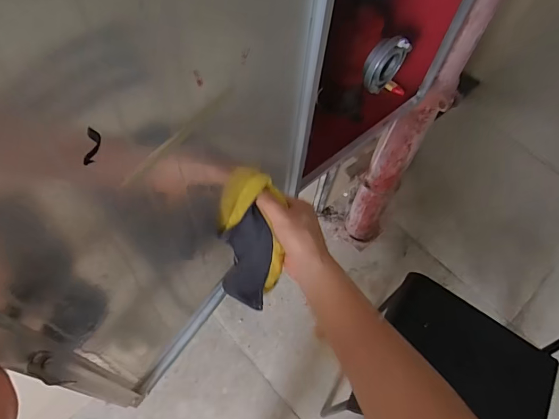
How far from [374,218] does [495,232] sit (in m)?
0.585

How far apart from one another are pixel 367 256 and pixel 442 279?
0.287 meters

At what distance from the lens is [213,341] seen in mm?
1376

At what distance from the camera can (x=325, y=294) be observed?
1.351 feet

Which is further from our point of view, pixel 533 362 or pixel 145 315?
pixel 145 315

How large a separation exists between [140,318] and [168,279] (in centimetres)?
18.3

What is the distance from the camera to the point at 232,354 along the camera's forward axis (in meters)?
1.362

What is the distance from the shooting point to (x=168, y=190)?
1.472 meters

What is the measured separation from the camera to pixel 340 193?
67.37 inches

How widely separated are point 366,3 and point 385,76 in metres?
0.133

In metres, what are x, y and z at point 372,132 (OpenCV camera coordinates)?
(0.182, -0.152, 0.790)

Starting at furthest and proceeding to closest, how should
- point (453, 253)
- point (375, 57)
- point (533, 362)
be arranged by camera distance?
point (453, 253) > point (533, 362) > point (375, 57)

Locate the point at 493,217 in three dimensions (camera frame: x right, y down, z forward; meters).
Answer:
(0.921, 0.033, 1.731)

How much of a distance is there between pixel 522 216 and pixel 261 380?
1270 mm

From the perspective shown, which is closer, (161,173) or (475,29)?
(475,29)

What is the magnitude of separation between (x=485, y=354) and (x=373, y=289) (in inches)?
23.83

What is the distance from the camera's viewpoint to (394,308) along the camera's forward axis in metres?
1.079

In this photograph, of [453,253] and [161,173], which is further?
[453,253]

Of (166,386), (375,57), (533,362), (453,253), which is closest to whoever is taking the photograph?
(375,57)

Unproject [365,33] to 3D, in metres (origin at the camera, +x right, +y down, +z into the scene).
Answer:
(0.147, -0.304, 0.694)

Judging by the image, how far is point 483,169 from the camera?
184.8 cm

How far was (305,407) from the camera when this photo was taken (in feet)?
4.246

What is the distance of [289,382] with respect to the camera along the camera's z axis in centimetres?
134.3
